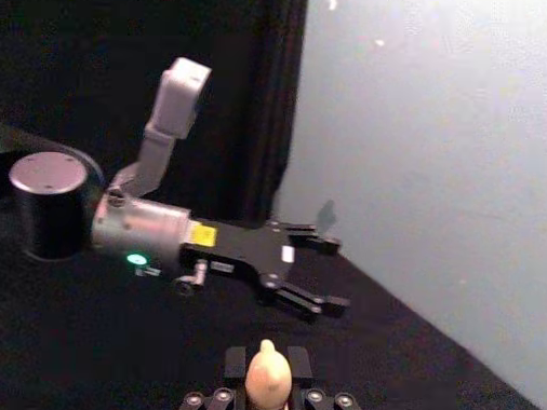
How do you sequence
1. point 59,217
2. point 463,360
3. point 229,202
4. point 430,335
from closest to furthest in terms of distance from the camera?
point 59,217 < point 463,360 < point 430,335 < point 229,202

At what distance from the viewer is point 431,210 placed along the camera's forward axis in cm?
61.2

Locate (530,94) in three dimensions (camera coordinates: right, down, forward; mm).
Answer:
(284, -122, 494)

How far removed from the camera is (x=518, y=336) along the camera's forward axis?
1.596 feet

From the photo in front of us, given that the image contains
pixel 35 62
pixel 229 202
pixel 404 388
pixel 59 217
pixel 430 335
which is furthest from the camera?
pixel 229 202

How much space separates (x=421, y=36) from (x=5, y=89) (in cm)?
73.4

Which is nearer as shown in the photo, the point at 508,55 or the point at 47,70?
the point at 508,55

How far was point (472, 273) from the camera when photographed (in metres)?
0.55

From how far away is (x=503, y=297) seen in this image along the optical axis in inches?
19.96

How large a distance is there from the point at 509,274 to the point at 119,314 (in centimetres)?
45.1

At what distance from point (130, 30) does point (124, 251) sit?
0.64 meters

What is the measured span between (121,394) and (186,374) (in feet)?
0.21

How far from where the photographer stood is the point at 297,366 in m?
0.14

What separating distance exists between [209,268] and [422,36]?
19.35 inches

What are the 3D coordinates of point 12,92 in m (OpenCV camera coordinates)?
(-0.497, -0.216, 0.786)

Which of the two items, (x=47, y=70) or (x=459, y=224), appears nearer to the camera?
(x=459, y=224)

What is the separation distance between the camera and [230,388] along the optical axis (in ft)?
0.45

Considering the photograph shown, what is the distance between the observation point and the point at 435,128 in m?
0.61

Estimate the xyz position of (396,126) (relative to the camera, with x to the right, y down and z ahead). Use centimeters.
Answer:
(19.1, -12.2, 68.7)

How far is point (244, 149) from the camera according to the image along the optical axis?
1008 mm

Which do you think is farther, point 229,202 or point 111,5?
point 229,202

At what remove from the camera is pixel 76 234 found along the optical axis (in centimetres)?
35.7

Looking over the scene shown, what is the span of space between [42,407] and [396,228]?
53.1 centimetres
